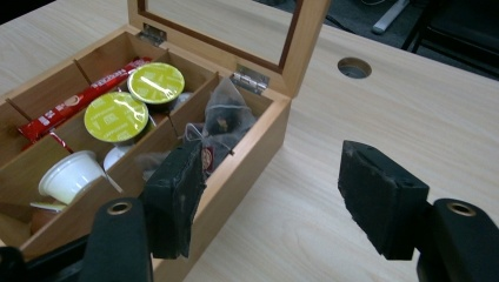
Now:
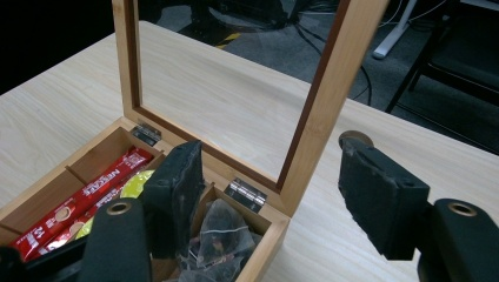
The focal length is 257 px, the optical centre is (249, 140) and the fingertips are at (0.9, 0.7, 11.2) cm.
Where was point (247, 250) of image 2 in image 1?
[249, 127]
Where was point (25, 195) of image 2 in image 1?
[35, 80]
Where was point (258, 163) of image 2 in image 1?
[260, 50]
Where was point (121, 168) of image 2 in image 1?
[127, 68]
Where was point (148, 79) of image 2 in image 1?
out of view
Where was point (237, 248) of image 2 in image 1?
[240, 129]
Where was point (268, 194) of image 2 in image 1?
[271, 76]
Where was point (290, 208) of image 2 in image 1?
[291, 87]
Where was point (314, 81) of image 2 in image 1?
out of view
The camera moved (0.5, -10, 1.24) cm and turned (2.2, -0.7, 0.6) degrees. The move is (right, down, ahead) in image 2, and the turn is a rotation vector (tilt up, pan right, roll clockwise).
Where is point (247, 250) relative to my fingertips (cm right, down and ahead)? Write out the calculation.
In image 1: (249, 127)
Lens distortion: small
Without the rotation = (249, 127) rotated by (-2.2, 0.7, -0.6) degrees = (252, 137)
Shift in y = 137 − 250 = -113 px
Pixels from centre = 137 − 140 = -3 px
Depth = (focal length × move down − pixels from centre × move ahead) ÷ shift = (257 × (-10) − (-3) × 1.24) ÷ (-113) = (-2570 − (-3.72)) ÷ (-113) = -2566.28 ÷ (-113) = 22.7 cm
Right of the camera = (x − centre x) × depth ÷ focal length = (247 − 249) × 22.7 ÷ 257 = -0.2 cm
Down from the camera = (y − centre y) × depth ÷ focal length = (250 − 140) × 22.7 ÷ 257 = 9.7 cm
Offset = (right, down, depth) − fingertips = (-0.2, 9.7, 22.7) − (0.9, 0.7, 11.2) = (-1.1, 9.0, 11.5) cm
Is that point where the fingertips would close? no
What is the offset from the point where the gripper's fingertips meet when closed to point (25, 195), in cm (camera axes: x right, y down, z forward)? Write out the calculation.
In image 1: (35, 80)
Lens distortion: small
Without the rotation = (35, 80) rotated by (-2.2, 0.7, -0.6) degrees = (41, 93)
Shift in y = 93 − 195 = -102 px
Pixels from centre = 93 − 140 = -47 px
Depth = (focal length × move down − pixels from centre × move ahead) ÷ shift = (257 × (-10) − (-47) × 1.24) ÷ (-102) = (-2570 − (-58.28)) ÷ (-102) = -2511.72 ÷ (-102) = 24.6 cm
Right of the camera ≈ -21.7 cm
Down from the camera ≈ 5.3 cm
Offset = (right, down, depth) − fingertips = (-21.7, 5.3, 24.6) − (0.9, 0.7, 11.2) = (-22.6, 4.6, 13.4) cm
Is that point where the fingertips would close? no
